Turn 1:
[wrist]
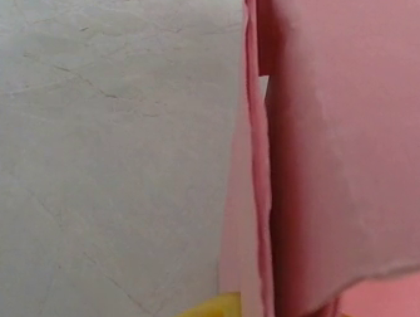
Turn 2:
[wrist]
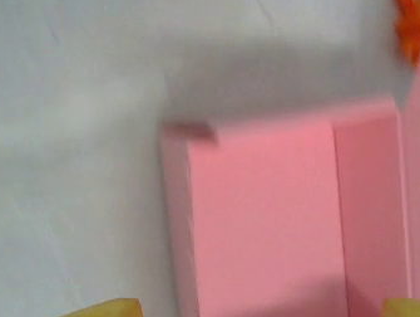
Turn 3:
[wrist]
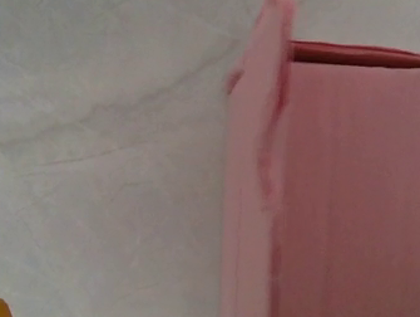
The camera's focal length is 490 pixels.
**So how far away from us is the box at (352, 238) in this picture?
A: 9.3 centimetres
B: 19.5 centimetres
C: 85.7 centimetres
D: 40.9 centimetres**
A

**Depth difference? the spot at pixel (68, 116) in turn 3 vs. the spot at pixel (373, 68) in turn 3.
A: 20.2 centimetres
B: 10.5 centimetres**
B

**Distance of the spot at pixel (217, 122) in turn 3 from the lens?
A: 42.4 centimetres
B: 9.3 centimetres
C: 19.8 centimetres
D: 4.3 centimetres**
C

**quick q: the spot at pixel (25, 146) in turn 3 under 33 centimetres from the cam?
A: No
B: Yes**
B

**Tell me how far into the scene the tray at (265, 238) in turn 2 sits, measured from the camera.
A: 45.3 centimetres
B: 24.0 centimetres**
B

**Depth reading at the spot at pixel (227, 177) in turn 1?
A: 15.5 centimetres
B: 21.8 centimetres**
A

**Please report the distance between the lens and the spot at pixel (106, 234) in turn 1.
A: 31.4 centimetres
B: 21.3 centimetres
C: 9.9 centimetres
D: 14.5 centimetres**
D

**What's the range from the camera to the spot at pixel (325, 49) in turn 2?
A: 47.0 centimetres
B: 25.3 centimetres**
B

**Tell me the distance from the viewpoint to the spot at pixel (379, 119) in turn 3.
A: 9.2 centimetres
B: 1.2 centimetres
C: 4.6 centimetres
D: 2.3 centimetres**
A

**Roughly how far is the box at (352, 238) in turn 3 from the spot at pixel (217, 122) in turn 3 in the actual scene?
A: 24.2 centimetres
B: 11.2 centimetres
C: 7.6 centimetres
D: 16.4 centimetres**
B

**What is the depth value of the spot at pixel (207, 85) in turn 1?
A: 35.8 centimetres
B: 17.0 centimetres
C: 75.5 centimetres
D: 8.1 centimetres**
B

